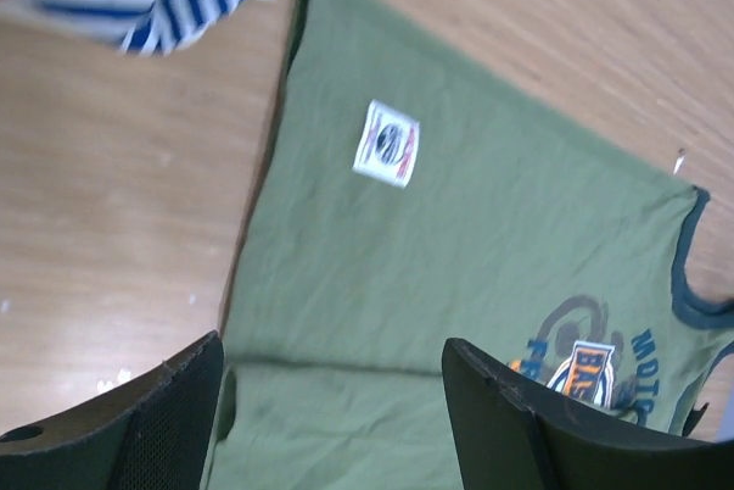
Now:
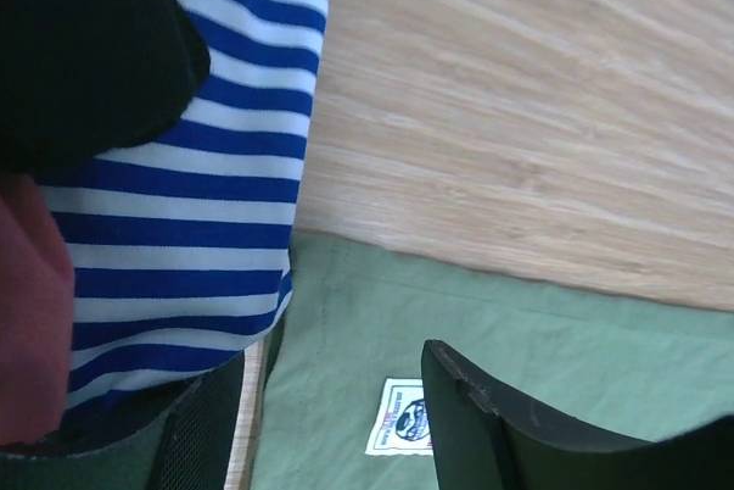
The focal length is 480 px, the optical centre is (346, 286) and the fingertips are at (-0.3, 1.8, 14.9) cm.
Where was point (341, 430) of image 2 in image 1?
[336, 140]
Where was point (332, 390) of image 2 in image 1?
[333, 97]
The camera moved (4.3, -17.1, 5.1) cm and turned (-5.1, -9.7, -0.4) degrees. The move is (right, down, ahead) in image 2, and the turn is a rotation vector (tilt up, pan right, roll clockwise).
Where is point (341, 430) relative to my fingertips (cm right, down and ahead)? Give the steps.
In image 1: (336, 140)
Lens distortion: small
Corrected for the turn = (336, 140) rotated by (5.1, 9.7, 0.4) degrees = (420, 90)
Shift in y = 90 - 430 = -340 px
Pixels from centre = 90 - 286 = -196 px
Depth = (focal length × move down - pixels from centre × move ahead) / shift = (480 × (-17.1) - (-196) × 5.1) / (-340) = (-8208 - (-999.6)) / (-340) = -7208.4 / (-340) = 21.2 cm
Right of the camera = (x - centre x) × depth / focal length = (341 - 346) × 21.2 / 480 = -0.2 cm
Down from the camera = (y - centre y) × depth / focal length = (430 - 286) × 21.2 / 480 = 6.4 cm
Offset = (right, down, depth) - fingertips = (-0.2, 6.4, 21.2) - (-0.3, 1.8, 14.9) = (0.1, 4.6, 6.3) cm
Between the fingers? no
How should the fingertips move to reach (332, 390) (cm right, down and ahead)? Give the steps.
In image 1: (333, 97)
Lens distortion: small
Corrected for the turn = (333, 97) rotated by (5.1, 9.7, 0.4) degrees = (417, 44)
Shift in y = 44 - 390 = -346 px
Pixels from centre = 44 - 286 = -242 px
Depth = (focal length × move down - pixels from centre × move ahead) / shift = (480 × (-17.1) - (-242) × 5.1) / (-346) = (-8208 - (-1234.2)) / (-346) = -6973.8 / (-346) = 20.2 cm
Right of the camera = (x - centre x) × depth / focal length = (332 - 346) × 20.2 / 480 = -0.6 cm
Down from the camera = (y - centre y) × depth / focal length = (390 - 286) × 20.2 / 480 = 4.4 cm
Offset = (right, down, depth) - fingertips = (-0.6, 4.4, 20.2) - (-0.3, 1.8, 14.9) = (-0.3, 2.6, 5.3) cm
Between the fingers? no
